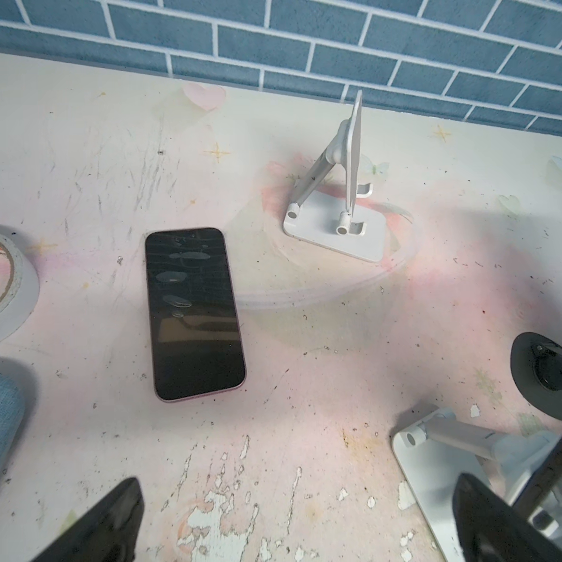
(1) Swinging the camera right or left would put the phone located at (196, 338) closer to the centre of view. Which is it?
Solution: Left
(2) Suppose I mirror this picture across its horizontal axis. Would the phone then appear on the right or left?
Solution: Left
